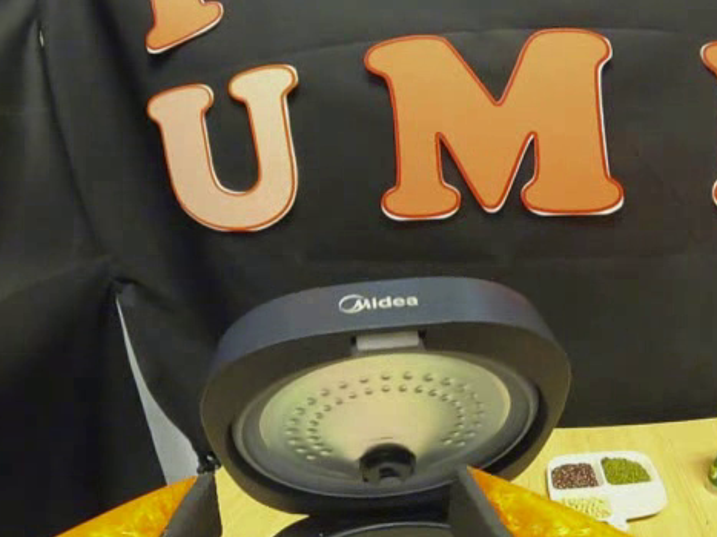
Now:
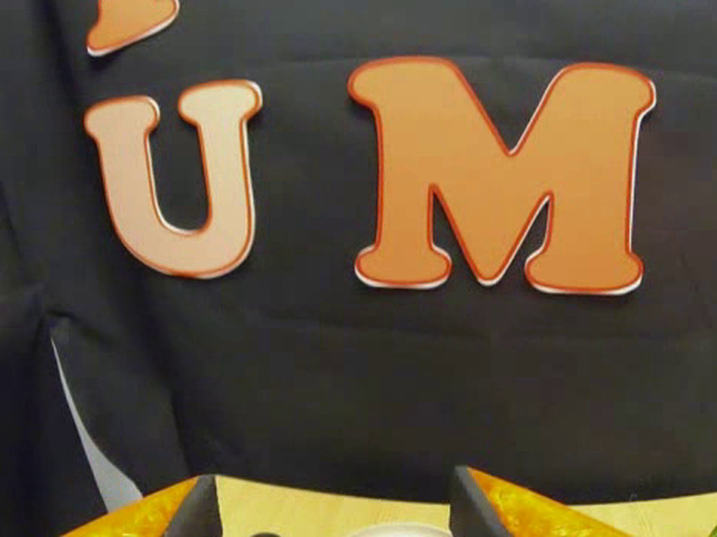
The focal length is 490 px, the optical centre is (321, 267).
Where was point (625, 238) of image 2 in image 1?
[603, 166]
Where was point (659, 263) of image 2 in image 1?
[638, 186]
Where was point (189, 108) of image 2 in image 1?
[238, 89]
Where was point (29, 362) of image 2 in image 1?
[99, 321]
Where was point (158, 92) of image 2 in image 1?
[211, 79]
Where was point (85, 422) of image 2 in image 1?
[144, 378]
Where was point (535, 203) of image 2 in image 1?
[522, 141]
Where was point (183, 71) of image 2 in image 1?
[231, 60]
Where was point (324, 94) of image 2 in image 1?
[347, 69]
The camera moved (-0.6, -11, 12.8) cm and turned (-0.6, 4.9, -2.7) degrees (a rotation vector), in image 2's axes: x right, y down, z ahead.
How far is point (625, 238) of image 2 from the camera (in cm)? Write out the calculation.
Same point in image 1: (603, 166)
Lens distortion: too large to triangulate
Estimated depth ≈ 48.8 cm
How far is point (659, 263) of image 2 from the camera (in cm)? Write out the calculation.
Same point in image 1: (638, 186)
Lens distortion: too large to triangulate
Estimated depth ≈ 48.6 cm
